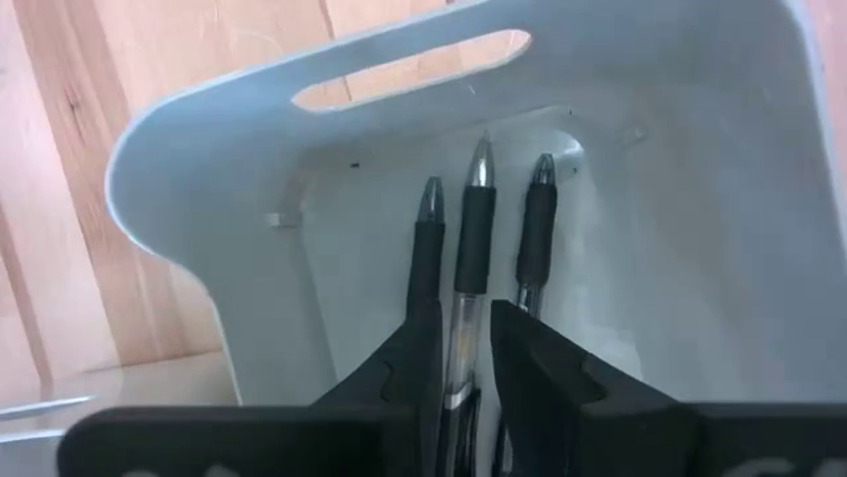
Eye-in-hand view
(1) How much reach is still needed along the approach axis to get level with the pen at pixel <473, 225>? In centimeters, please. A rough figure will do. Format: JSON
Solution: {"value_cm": 5}
